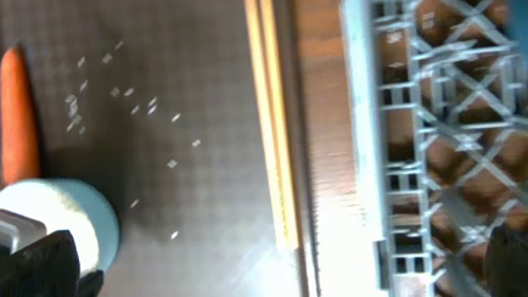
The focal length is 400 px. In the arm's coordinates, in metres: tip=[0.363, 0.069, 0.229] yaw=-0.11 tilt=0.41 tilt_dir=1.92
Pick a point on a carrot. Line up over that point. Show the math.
Carrot: pixel (16, 108)
Going straight down, the gripper lands at: (340, 142)
Offset right in the picture ~ -0.297 m
Offset up in the picture ~ 0.026 m
Picture right, in the arm's axes = (cos(yaw), sin(yaw)) = (cos(-0.11), sin(-0.11)) = (0.994, -0.110)
Picture up, in the arm's axes = (-sin(yaw), cos(yaw)) = (0.110, 0.994)
Move = offset right * picture right + offset up * picture up = -0.297 * (0.994, -0.110) + 0.026 * (0.110, 0.994) = (-0.292, 0.059) m
New position = tip + move = (0.363, 0.069) + (-0.292, 0.059) = (0.071, 0.128) m
Length of the move = sqrt((-0.292)**2 + 0.059**2) = 0.298 m
Lined up to begin with (within 0.02 m)? 0.298 >= 0.02, so no
